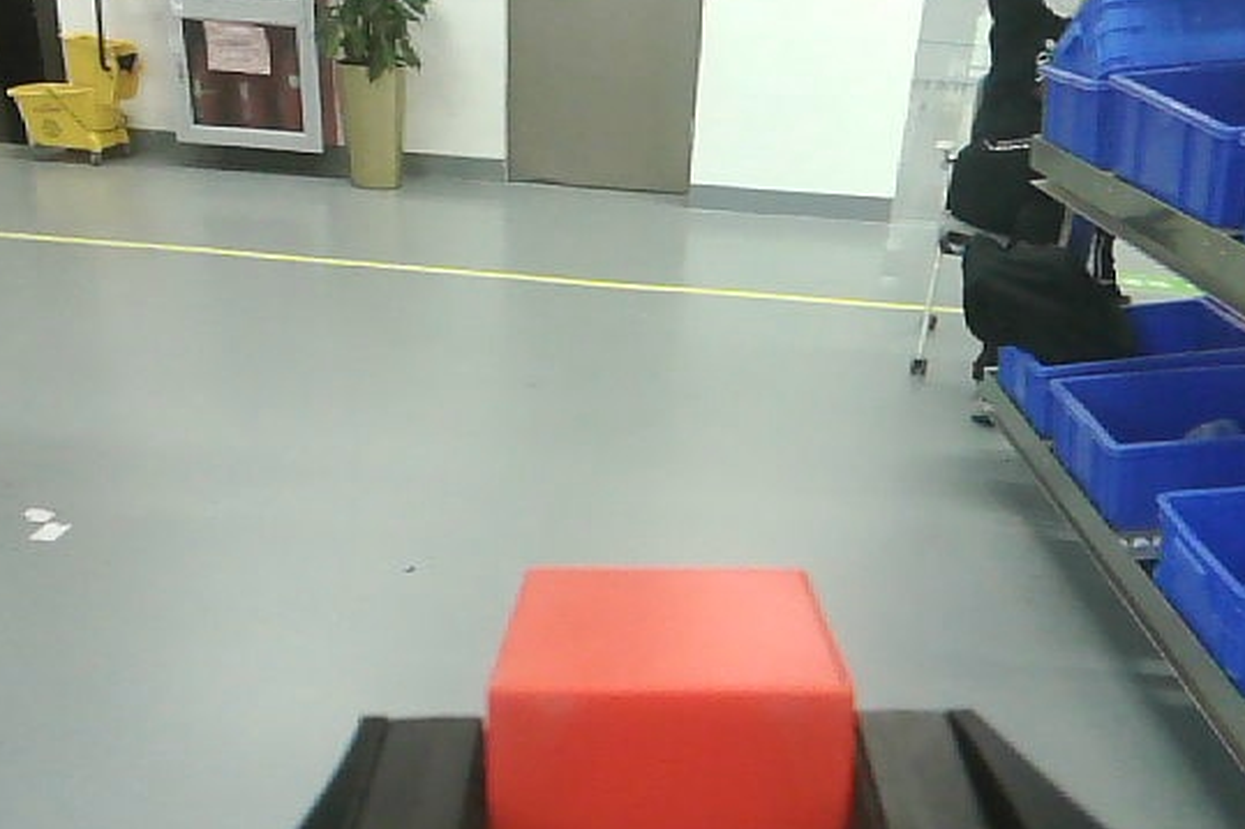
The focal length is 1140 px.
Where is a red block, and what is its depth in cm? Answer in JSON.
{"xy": [673, 733], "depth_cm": 10.2}
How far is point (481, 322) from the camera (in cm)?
346.4
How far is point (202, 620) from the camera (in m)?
1.91
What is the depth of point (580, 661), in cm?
10.5
